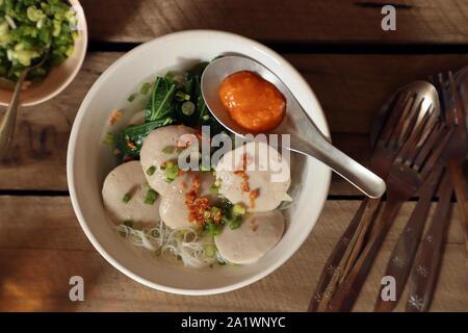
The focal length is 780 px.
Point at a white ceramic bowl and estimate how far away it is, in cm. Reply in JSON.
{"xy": [102, 161], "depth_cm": 54.6}
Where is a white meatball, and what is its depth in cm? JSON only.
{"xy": [257, 174], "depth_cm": 53.1}
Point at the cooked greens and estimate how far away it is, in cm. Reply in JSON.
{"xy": [169, 108], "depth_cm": 53.6}
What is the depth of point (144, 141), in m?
0.54
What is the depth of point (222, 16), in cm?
56.7
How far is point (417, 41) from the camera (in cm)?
57.0
